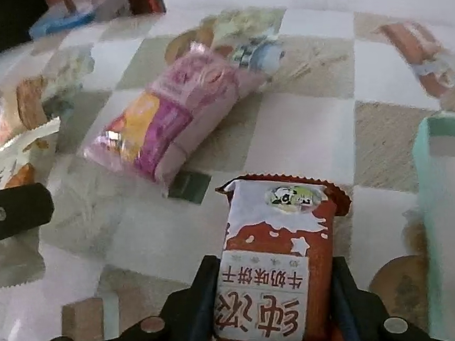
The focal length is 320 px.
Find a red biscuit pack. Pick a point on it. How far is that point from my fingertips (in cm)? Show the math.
Where the fingertips would meet: pixel (272, 268), depth ≈ 12.9 cm
Red biscuit pack: pixel (277, 266), depth ≈ 10.1 cm
Forward = object depth - fingertip depth = 10.1 - 12.9 = -2.8 cm
Right of the fingertips ≈ 0.1 cm
Down from the fingertips ≈ -0.9 cm
Distance = sqrt(forward^2 + right^2 + down^2) = sqrt((-2.8)^2 + 0.1^2 + (-0.9)^2) = 2.9 cm
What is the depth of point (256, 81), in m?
0.193
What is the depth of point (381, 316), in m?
0.081
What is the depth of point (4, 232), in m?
0.089
